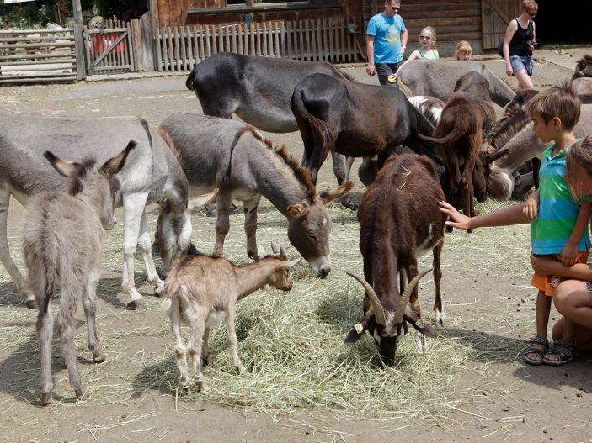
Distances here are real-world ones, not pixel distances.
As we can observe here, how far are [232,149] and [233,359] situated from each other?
104 inches

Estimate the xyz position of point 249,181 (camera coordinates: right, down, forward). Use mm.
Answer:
(-403, -346, 7262)

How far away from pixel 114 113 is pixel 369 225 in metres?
10.8

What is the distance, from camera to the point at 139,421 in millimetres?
4744

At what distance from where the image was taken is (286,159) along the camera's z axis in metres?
7.08

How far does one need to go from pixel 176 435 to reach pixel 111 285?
3038 mm

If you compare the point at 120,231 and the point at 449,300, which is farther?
the point at 120,231

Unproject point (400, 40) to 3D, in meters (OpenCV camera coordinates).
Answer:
(1.59, -2.75, 12.53)

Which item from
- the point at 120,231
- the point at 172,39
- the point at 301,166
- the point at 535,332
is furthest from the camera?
the point at 172,39

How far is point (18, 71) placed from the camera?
19.2m

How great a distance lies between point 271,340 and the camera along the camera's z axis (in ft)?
18.4

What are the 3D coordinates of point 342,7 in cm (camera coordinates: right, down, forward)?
(118, -543, 2100)

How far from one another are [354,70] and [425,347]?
47.5 feet

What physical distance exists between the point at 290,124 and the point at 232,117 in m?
1.05

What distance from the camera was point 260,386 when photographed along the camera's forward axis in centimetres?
505

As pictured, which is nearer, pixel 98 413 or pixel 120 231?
pixel 98 413

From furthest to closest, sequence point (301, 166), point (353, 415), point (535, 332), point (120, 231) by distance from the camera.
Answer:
point (120, 231) → point (301, 166) → point (535, 332) → point (353, 415)

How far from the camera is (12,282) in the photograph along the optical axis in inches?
299

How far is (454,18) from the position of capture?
21001 millimetres

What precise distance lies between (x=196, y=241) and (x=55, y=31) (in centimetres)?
1234

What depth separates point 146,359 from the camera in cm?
564

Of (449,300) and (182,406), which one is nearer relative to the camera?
(182,406)

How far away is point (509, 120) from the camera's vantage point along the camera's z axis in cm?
965
